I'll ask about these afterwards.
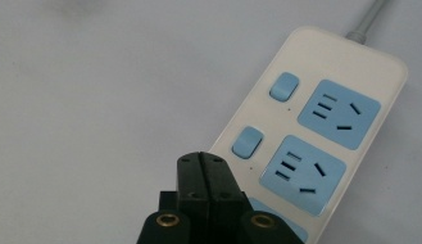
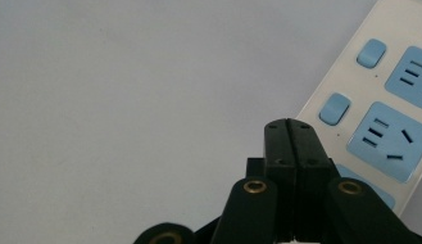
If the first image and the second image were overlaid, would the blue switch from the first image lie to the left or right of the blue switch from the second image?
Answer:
left
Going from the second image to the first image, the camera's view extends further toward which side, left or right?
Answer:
right
